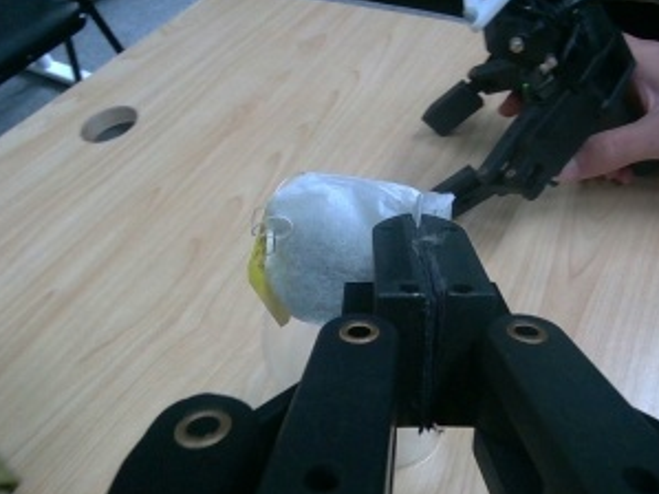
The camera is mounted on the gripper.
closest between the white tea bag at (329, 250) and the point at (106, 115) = white tea bag at (329, 250)
